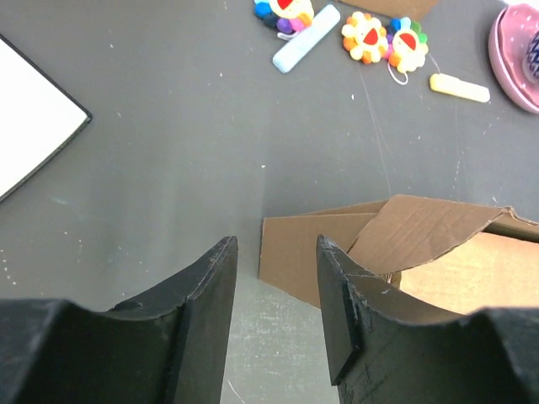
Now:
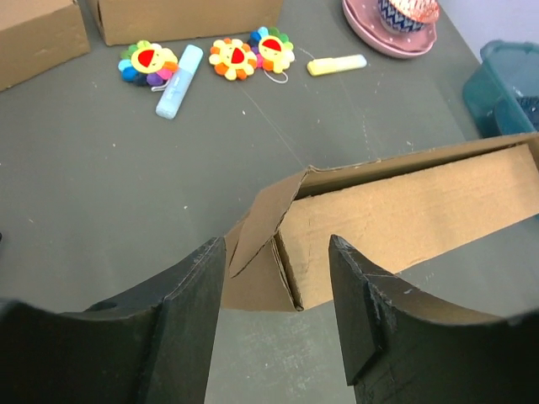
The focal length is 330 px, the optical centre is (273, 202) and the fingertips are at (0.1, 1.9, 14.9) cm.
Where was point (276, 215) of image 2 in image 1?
[438, 239]
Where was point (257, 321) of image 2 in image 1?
[285, 306]
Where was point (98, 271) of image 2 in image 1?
[161, 192]
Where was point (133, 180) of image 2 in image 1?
[225, 118]
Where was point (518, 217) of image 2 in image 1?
out of view
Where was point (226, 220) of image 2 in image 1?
[297, 197]
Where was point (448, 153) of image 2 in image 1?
out of view
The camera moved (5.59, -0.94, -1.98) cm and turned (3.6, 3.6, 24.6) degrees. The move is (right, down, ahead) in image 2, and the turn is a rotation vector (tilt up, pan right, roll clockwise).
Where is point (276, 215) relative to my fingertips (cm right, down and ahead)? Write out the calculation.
In image 1: (438, 239)
Lens distortion: small
With the camera's turn undone = (438, 239) rotated by (-3.6, -3.6, -24.6) degrees = (418, 192)
Parallax in x = 418 − 276 = 142 px
Pixels from centre = 418 − 273 = 145 px
Depth = (focal length × move right − pixels from centre × move ahead) ÷ parallax = (330 × 5.59 − 145 × (-1.98)) ÷ 142 = (1844.7 − (-287.1)) ÷ 142 = 2131.8 ÷ 142 = 15.0 cm
Right of the camera = (x − centre x) × depth ÷ focal length = (276 − 273) × 15.0 ÷ 330 = 0.1 cm
Down from the camera = (y − centre y) × depth ÷ focal length = (215 − 202) × 15.0 ÷ 330 = 0.6 cm
Offset = (right, down, depth) − fingertips = (0.1, 0.6, 15.0) − (0.1, 1.9, 14.9) = (0.0, -1.3, 0.1) cm
Between the fingers? maybe
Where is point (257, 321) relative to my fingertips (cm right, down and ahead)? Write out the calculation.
In image 1: (285, 306)
Lens distortion: small
With the camera's turn undone = (285, 306) rotated by (-3.6, -3.6, -24.6) degrees = (312, 318)
Parallax in x = 312 − 257 = 55 px
Pixels from centre = 312 − 273 = 39 px
Depth = (focal length × move right − pixels from centre × move ahead) ÷ parallax = (330 × 5.59 − 39 × (-1.98)) ÷ 55 = (1844.7 − (-77.22)) ÷ 55 = 1921.92 ÷ 55 = 34.9 cm
Right of the camera = (x − centre x) × depth ÷ focal length = (257 − 273) × 34.9 ÷ 330 = -1.7 cm
Down from the camera = (y − centre y) × depth ÷ focal length = (321 − 202) × 34.9 ÷ 330 = 12.6 cm
Offset = (right, down, depth) − fingertips = (-1.7, 12.6, 34.9) − (0.1, 1.9, 14.9) = (-1.8, 10.7, 20.0) cm
Between the fingers? no
